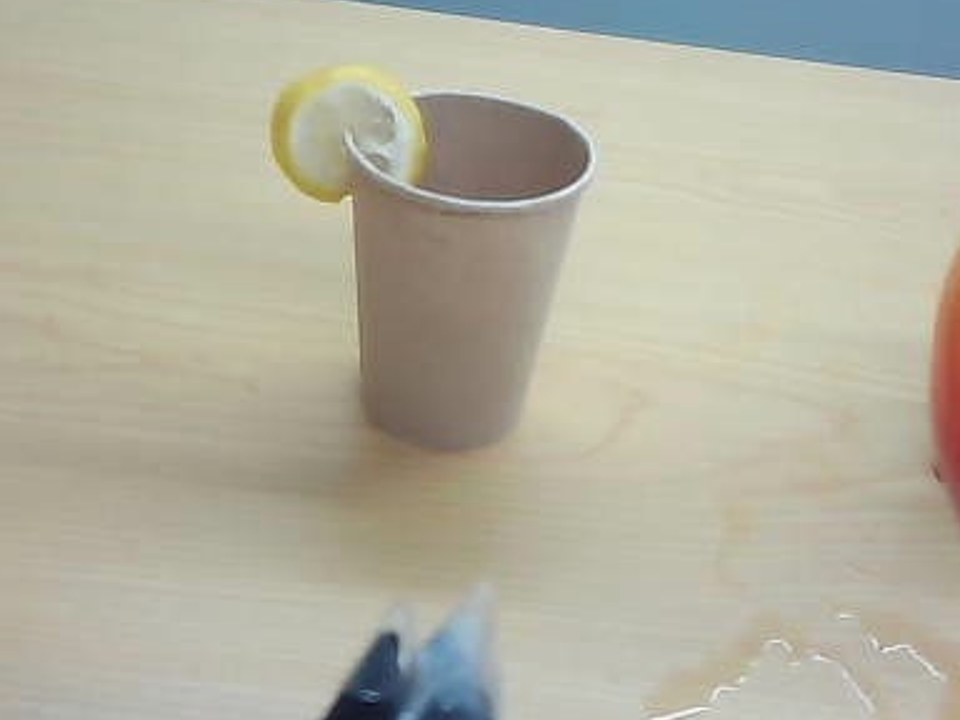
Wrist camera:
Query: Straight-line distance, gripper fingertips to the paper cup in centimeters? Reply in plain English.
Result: The paper cup lies roughly 22.0 centimetres from the fingertips.
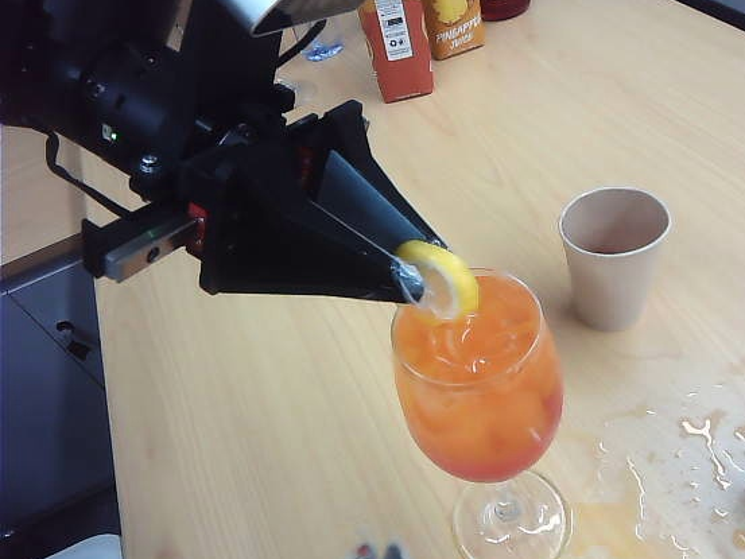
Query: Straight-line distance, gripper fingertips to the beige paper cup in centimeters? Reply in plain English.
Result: The beige paper cup lies roughly 35.3 centimetres from the fingertips.
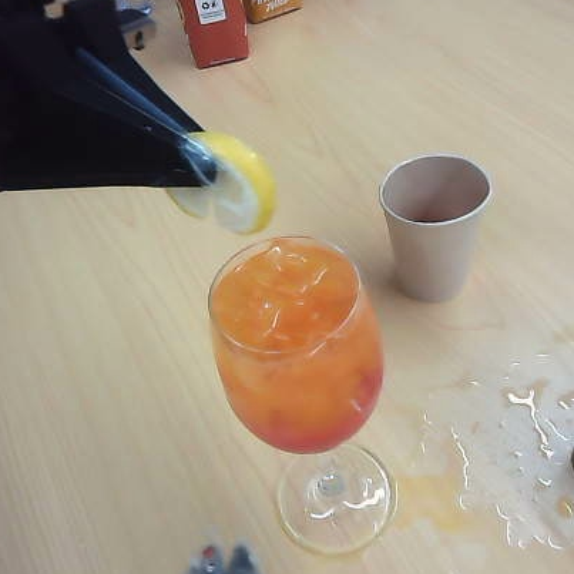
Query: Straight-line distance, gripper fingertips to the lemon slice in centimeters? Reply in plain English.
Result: The lemon slice lies roughly 16.6 centimetres from the fingertips.
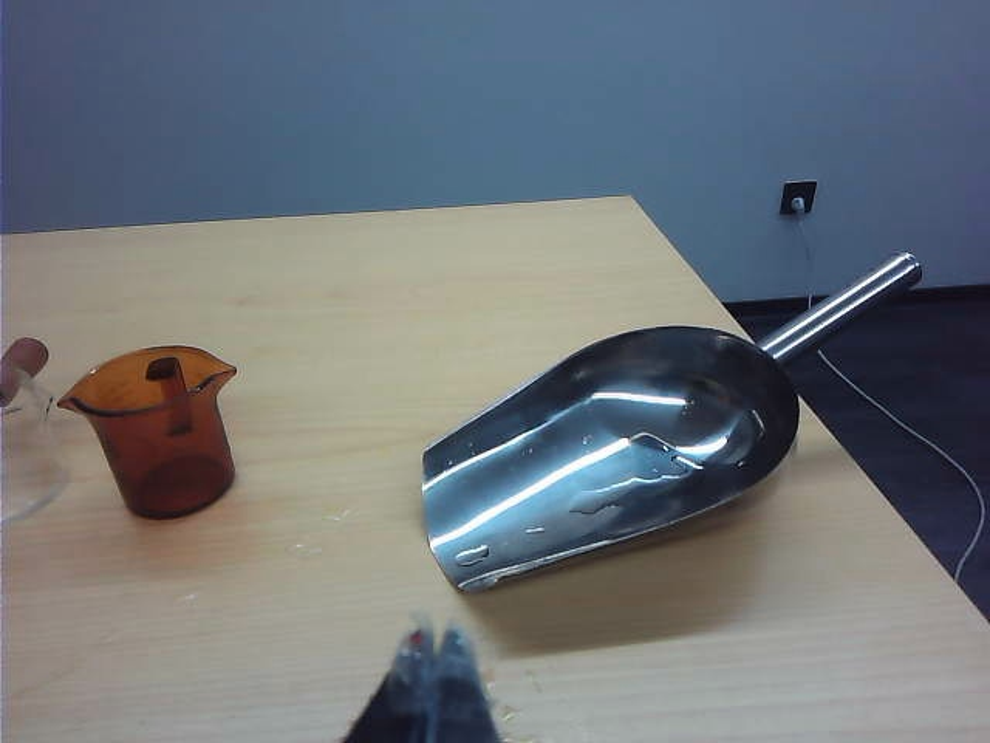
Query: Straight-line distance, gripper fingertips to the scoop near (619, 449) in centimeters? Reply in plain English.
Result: The scoop lies roughly 23.8 centimetres from the fingertips.
